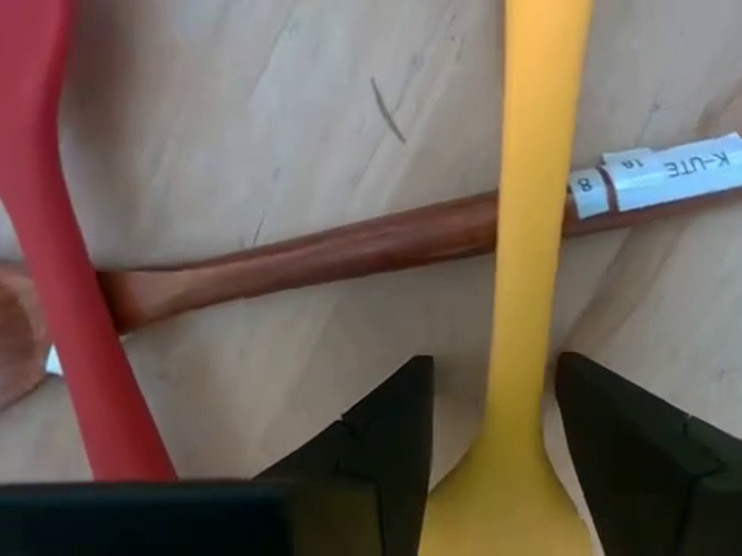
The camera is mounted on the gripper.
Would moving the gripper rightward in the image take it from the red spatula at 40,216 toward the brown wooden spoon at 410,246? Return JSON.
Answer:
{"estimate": "yes"}
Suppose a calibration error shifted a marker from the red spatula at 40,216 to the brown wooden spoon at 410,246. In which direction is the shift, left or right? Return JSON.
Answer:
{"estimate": "right"}
